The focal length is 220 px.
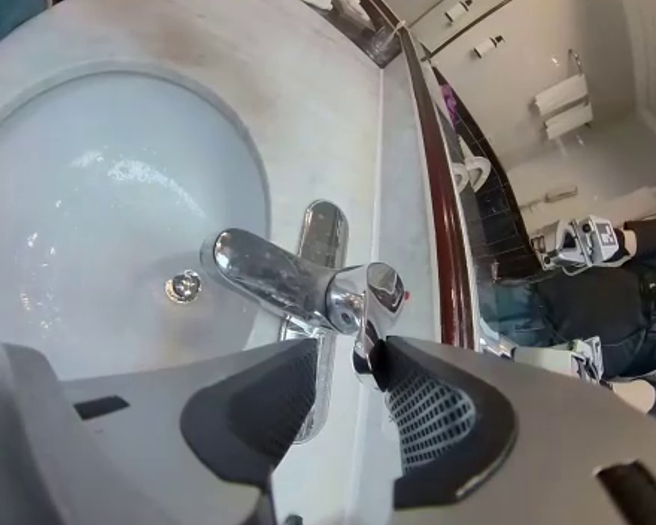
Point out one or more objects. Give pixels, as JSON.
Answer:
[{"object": "drain", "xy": [181, 287]}]

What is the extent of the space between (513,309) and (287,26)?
0.99 m

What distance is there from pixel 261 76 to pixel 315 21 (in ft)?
1.25

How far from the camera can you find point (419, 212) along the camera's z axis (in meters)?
0.28

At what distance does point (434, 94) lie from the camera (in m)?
0.35

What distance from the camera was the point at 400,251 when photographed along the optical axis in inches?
11.38

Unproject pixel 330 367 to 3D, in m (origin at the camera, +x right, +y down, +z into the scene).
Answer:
(0.001, 0.116, 0.244)

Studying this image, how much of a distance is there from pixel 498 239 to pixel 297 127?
1759 mm

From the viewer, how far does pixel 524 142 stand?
109.3 cm

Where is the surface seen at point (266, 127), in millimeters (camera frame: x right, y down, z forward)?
(-84, -172, 256)

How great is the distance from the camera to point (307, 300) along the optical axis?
16.2 centimetres

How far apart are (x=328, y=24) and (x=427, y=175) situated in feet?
1.95

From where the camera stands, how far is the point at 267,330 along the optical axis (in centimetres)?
21.4

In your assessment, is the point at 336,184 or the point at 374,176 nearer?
the point at 336,184

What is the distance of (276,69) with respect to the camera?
0.28m

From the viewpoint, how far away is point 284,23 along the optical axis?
319mm

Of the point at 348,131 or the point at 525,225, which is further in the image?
the point at 525,225

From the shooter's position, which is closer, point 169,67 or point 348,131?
point 169,67
